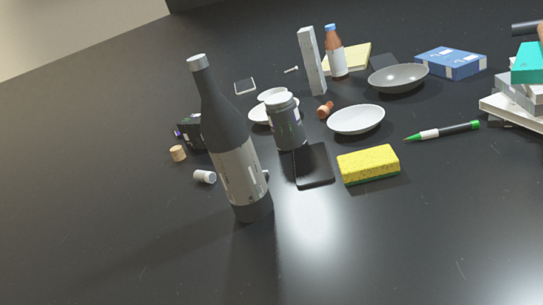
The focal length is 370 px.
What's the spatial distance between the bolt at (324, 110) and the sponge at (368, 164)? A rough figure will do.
approximately 306 mm
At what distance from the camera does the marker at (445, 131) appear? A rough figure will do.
approximately 735 mm
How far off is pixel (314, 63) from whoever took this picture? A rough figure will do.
approximately 1074 mm
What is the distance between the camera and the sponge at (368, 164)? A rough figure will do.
approximately 679 mm
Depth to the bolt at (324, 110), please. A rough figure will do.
approximately 953 mm
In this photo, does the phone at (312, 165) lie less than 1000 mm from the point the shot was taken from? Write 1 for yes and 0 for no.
1
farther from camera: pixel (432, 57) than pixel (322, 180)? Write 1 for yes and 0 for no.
1
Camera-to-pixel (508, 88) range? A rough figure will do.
approximately 726 mm
